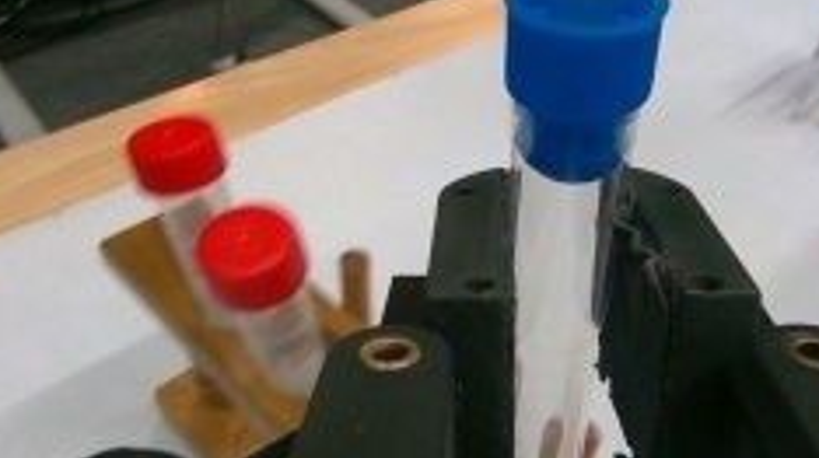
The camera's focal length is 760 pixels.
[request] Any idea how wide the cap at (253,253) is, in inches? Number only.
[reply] 0.7
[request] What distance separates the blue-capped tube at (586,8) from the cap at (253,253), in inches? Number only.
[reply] 3.9
